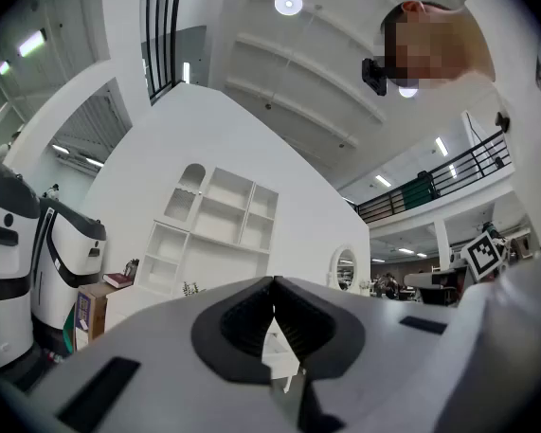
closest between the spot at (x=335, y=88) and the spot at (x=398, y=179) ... the spot at (x=335, y=88)
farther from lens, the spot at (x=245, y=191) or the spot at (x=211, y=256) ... the spot at (x=245, y=191)
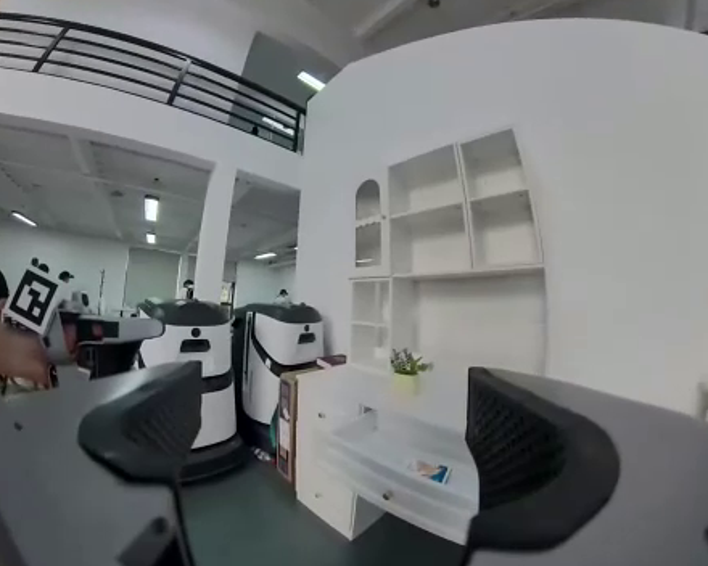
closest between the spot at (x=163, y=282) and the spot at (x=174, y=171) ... the spot at (x=174, y=171)
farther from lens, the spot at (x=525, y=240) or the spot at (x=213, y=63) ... the spot at (x=213, y=63)
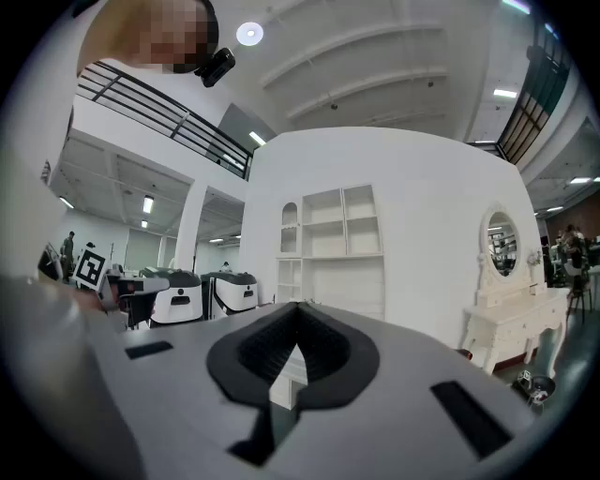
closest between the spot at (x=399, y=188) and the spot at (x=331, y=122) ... the spot at (x=399, y=188)
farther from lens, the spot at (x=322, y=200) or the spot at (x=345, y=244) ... the spot at (x=322, y=200)
